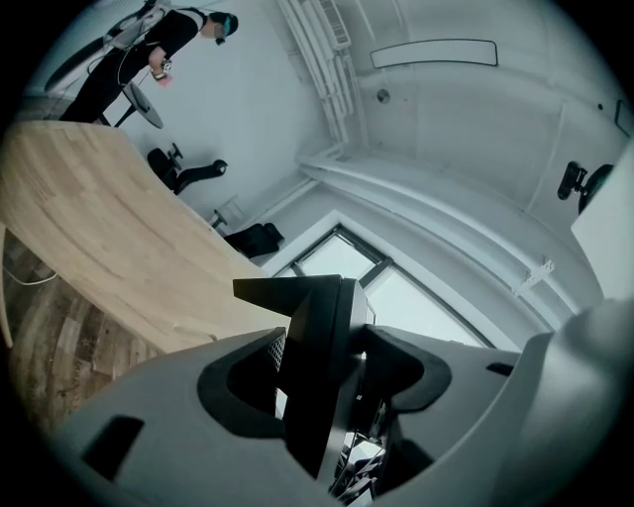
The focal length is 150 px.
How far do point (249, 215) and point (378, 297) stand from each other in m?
2.347

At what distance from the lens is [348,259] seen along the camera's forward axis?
1.870m

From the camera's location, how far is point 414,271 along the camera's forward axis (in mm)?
1347

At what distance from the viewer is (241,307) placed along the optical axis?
0.543 metres

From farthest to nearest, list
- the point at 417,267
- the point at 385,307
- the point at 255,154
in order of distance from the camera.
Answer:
the point at 255,154 → the point at 385,307 → the point at 417,267

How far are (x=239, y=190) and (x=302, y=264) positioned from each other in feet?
5.088

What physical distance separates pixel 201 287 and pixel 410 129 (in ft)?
8.953

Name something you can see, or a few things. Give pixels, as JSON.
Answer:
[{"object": "table", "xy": [109, 238]}, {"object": "telephone", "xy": [315, 327]}]

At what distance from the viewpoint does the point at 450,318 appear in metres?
1.097

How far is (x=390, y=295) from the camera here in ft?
4.781

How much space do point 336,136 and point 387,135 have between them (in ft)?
2.748

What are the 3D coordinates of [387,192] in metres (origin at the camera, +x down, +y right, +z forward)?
(-0.603, 0.663, 1.357)

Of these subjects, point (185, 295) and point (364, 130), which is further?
point (364, 130)

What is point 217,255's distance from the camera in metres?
0.643

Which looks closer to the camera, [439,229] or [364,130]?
[439,229]

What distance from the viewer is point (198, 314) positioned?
1.076ft

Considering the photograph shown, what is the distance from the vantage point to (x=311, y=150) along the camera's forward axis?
7.789ft

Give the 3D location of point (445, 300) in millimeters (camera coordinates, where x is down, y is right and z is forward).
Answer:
(453, 1183, 1153)
